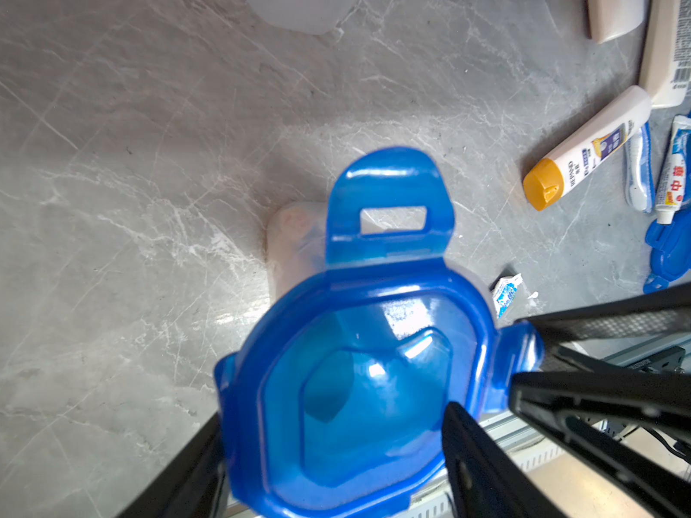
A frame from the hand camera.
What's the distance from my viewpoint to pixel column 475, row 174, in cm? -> 24.7 cm.
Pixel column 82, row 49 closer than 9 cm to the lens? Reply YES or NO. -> NO.
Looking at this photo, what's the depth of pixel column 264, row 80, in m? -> 0.178 m.
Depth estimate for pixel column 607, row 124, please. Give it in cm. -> 24.5 cm.
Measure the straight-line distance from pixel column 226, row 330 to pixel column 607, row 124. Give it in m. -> 0.348 m.
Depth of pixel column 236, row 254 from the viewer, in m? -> 0.203 m.
